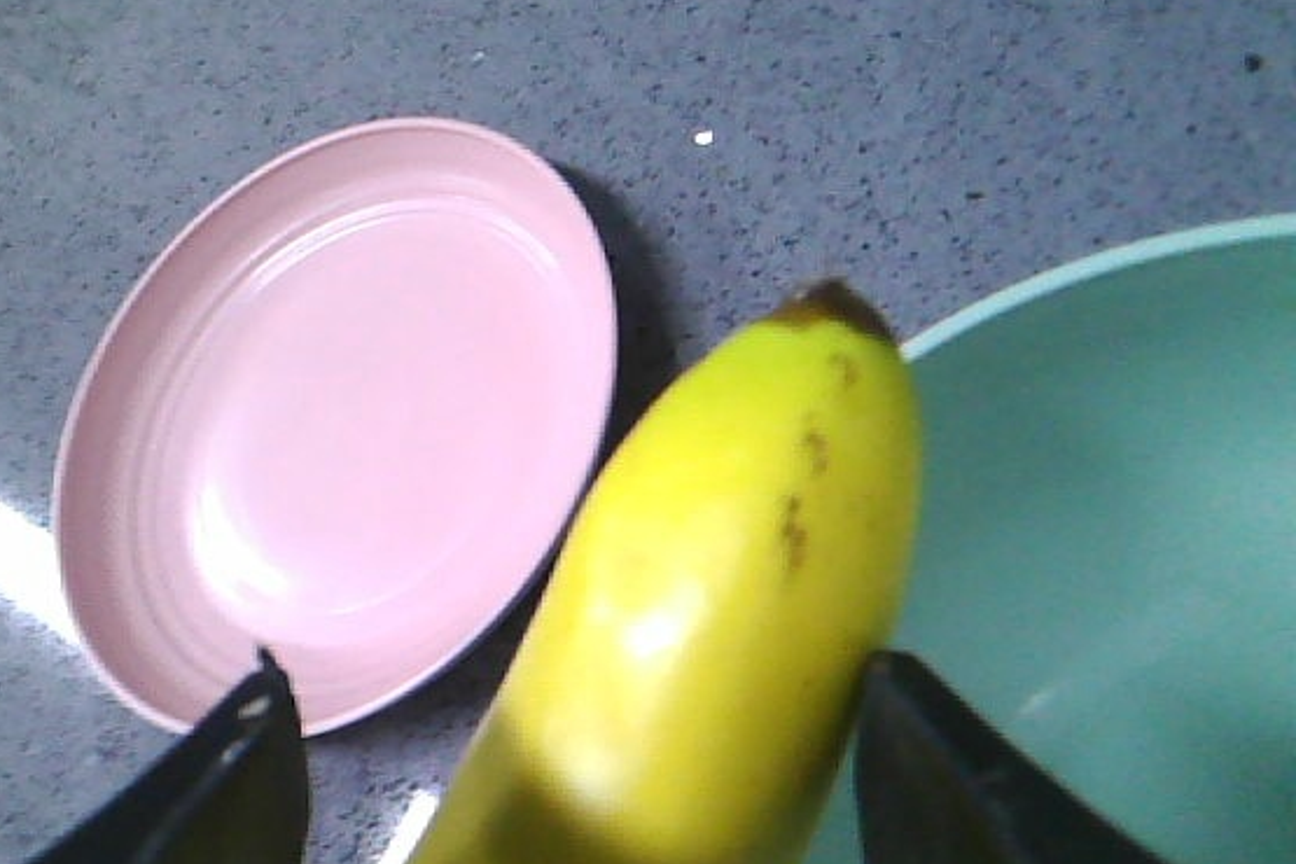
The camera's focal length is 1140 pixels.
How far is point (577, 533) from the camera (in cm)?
12.5
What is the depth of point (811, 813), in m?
0.115
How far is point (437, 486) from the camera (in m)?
0.340
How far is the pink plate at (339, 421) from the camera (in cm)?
33.6
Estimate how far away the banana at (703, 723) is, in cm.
11.4
